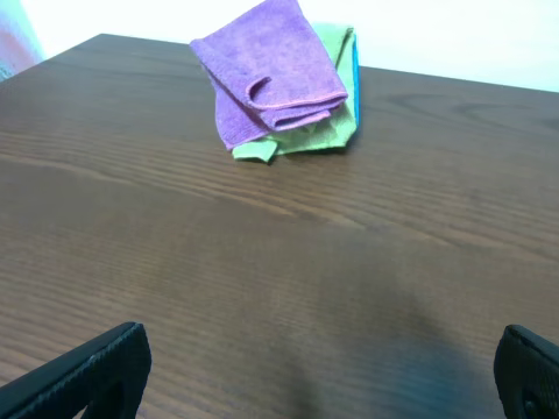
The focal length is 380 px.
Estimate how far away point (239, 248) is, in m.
0.307
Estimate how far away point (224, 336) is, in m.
0.249
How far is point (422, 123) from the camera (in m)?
0.463
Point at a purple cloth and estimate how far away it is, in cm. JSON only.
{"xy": [278, 87], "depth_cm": 34.0}
